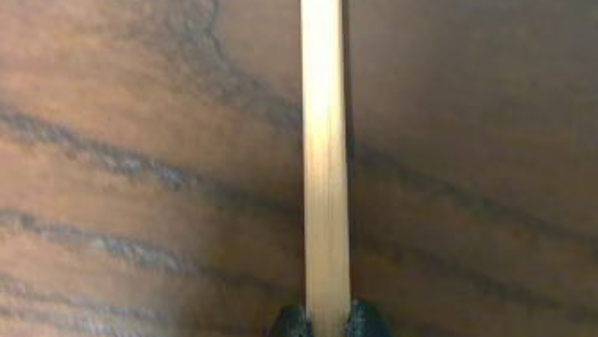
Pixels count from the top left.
> Pixel [8, 232] — depth? Report lengths in cm.
About 10.5 centimetres.
> What's the as-the-crow-flies distance from pixel [165, 201] to pixel [324, 119]? Report lengths in cm.
About 3.2 centimetres.
> what is distance of pixel [165, 201] to the camera
Report lengths in cm.
About 10.5 centimetres.
> Less than 20 centimetres between the lens and pixel [394, 210]?
Yes.
> How far away does pixel [67, 309] sit from the point where this was shot? Report lengths in cm.
About 10.3 centimetres.
